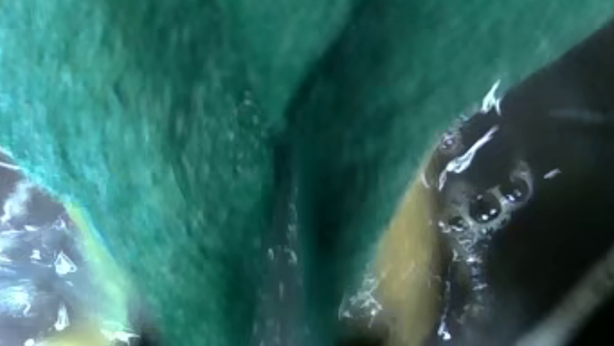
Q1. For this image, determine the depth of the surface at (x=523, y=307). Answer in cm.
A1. About 11 centimeters.

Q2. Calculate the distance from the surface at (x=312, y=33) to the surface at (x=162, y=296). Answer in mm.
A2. About 46 millimeters.

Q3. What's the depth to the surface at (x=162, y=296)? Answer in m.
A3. About 0.09 meters.

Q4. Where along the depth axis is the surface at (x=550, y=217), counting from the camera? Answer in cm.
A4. About 10 centimeters.

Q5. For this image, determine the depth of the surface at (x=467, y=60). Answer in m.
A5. About 0.09 meters.

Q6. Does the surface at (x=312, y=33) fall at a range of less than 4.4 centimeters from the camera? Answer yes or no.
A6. No.

